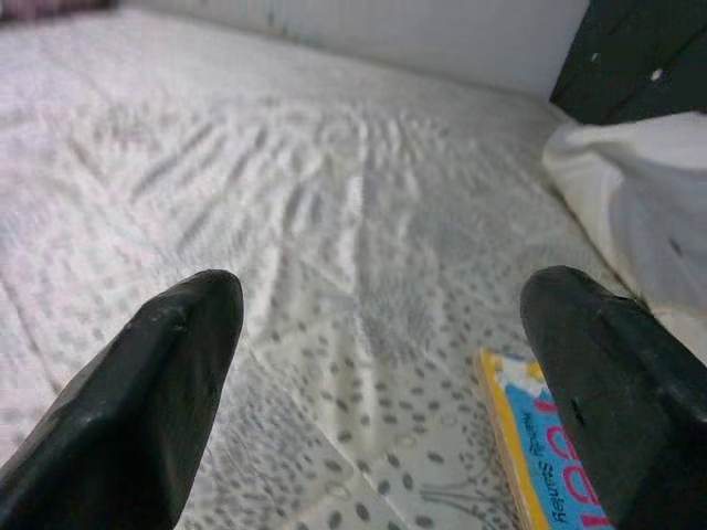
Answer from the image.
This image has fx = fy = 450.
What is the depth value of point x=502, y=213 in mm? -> It's 578 mm away.
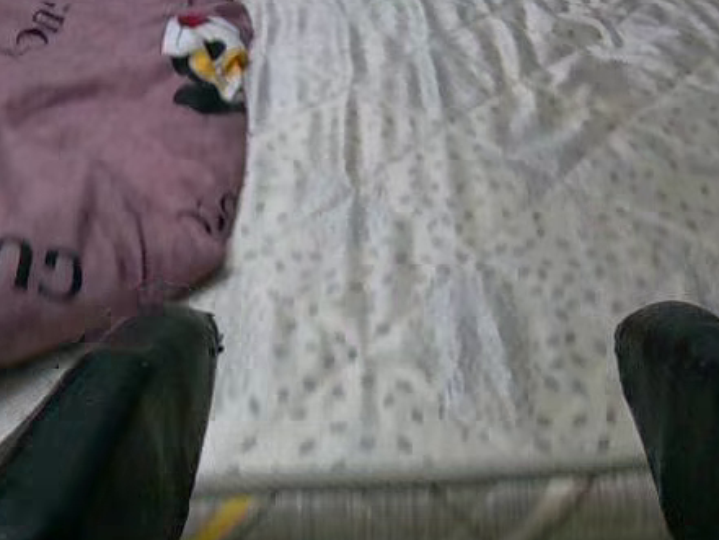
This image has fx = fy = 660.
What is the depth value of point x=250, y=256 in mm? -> It's 404 mm away.
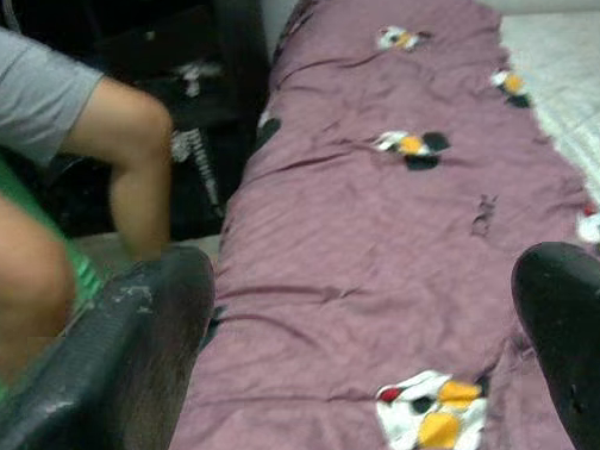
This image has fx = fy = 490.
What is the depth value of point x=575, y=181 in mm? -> It's 662 mm away.
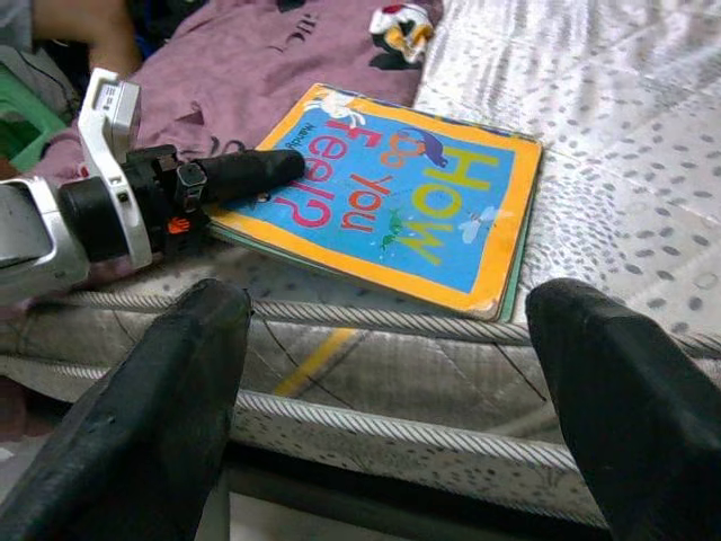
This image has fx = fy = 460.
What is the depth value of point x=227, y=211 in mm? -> It's 287 mm away.
